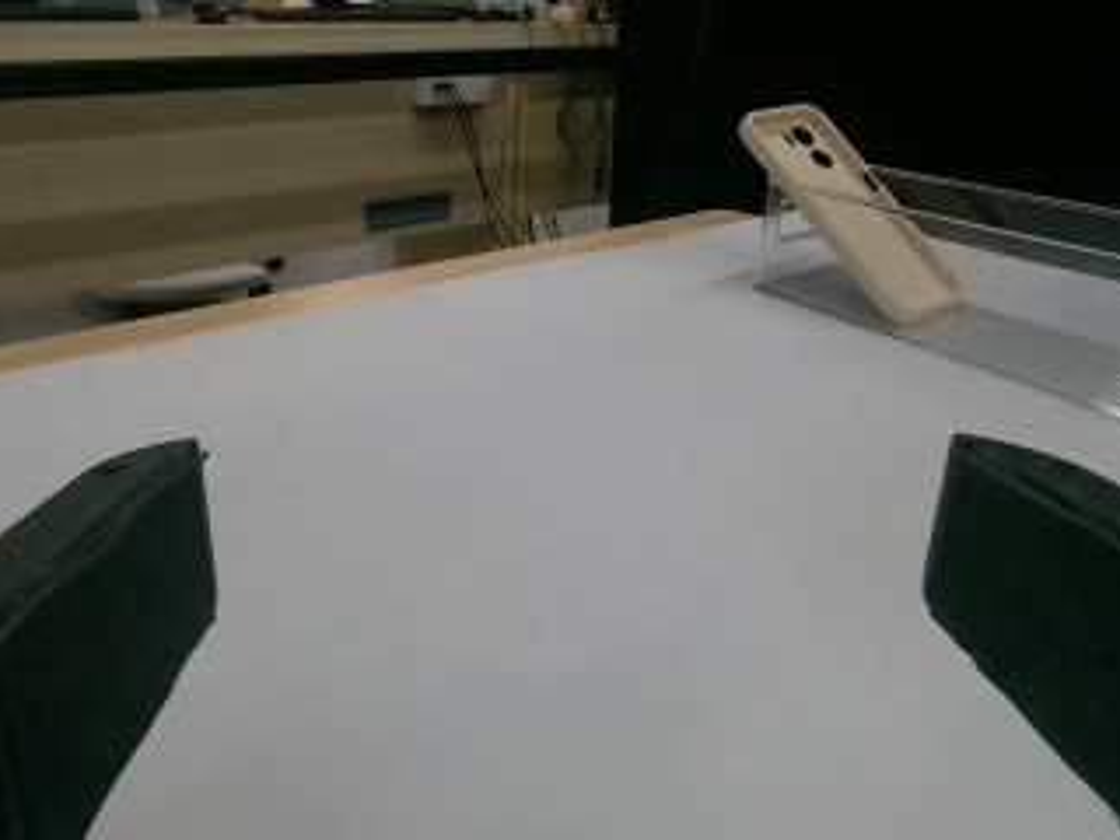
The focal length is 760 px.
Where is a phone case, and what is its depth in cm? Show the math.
Pixel: (803, 152)
Opposite edges: (766, 109), (937, 313)
Size in pixels = √((937 - 766)² + (313 - 109)²) = 266 px
Physical size ≈ 17.2 cm
Depth = focal length × physical size / size in pixels = 760 × 17.2 / 266 = 49.1 cm
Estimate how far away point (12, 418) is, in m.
0.348
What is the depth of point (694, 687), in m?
0.214
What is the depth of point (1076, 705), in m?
0.075
